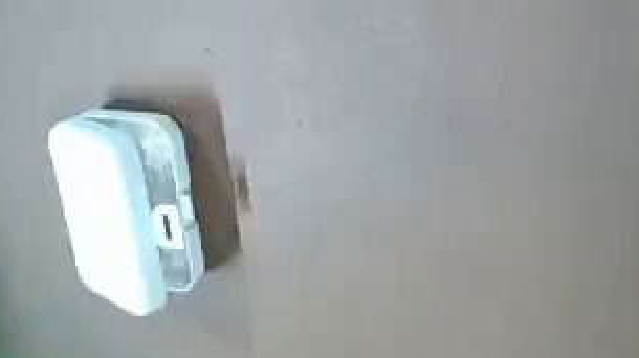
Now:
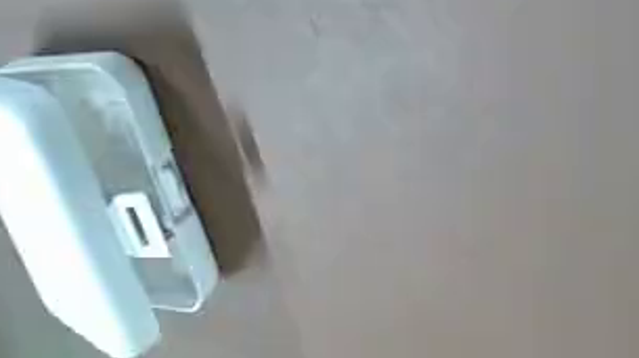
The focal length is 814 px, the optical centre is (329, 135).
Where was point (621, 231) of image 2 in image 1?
[458, 257]
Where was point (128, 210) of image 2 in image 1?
[164, 215]
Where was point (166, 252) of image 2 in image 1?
[182, 246]
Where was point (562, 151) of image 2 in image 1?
[430, 207]
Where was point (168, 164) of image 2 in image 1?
[186, 191]
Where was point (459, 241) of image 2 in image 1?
[366, 257]
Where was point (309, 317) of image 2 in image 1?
[262, 302]
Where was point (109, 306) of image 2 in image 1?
[139, 276]
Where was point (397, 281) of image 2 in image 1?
[324, 280]
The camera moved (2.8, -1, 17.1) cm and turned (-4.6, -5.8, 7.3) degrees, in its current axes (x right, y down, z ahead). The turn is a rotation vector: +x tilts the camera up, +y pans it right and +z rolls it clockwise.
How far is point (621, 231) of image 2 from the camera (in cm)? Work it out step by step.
In image 1: (458, 257)
Lens distortion: small
Corrected for the turn = (458, 257) rotated by (4.6, 5.8, -7.3) degrees = (553, 170)
Parallax in x = 553 - 621 = -68 px
Pixels from centre = 553 - 329 = 224 px
Depth = (focal length * move right - pixels from centre * move ahead) / parallax = (814 * 2.8 - 224 * 17.1) / (-68) = (2279.2 - 3830.4) / (-68) = -1551.2 / (-68) = 22.8 cm
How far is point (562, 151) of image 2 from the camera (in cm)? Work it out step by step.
In image 1: (430, 207)
Lens distortion: small
Corrected for the turn = (430, 207) rotated by (4.6, 5.8, -7.3) degrees = (519, 123)
Parallax in x = 519 - 562 = -43 px
Pixels from centre = 519 - 329 = 190 px
Depth = (focal length * move right - pixels from centre * move ahead) / parallax = (814 * 2.8 - 190 * 17.1) / (-43) = (2279.2 - 3249) / (-43) = -969.8 / (-43) = 22.6 cm
